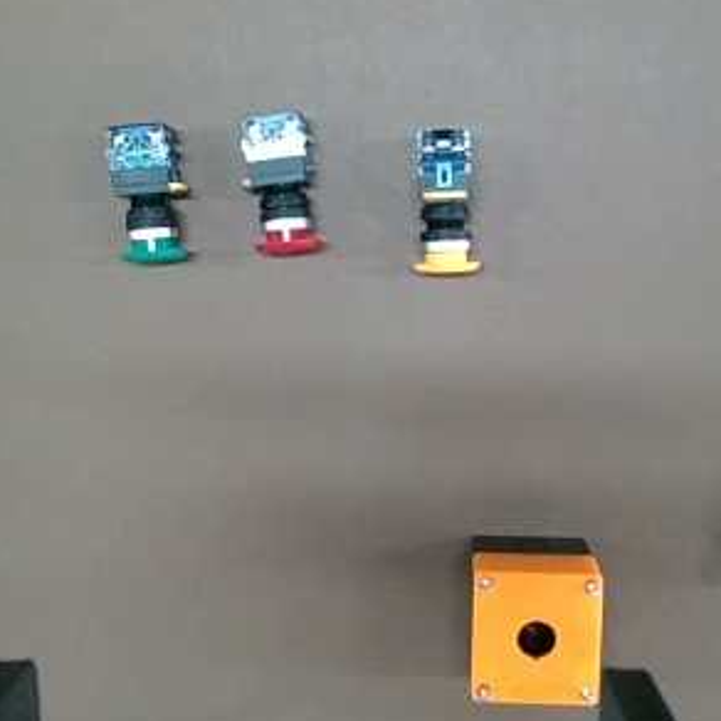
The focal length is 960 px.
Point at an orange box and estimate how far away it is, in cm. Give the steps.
Location: (537, 586)
Opposite edges: (535, 705), (539, 539)
Size in pixels = √((539 − 535)² + (705 − 539)²) = 166 px
Physical size ≈ 9.5 cm
Depth = focal length × physical size ÷ size in pixels = 960 × 9.5 ÷ 166 = 54.9 cm
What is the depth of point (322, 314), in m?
0.58
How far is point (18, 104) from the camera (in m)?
0.57
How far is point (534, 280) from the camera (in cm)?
56.9
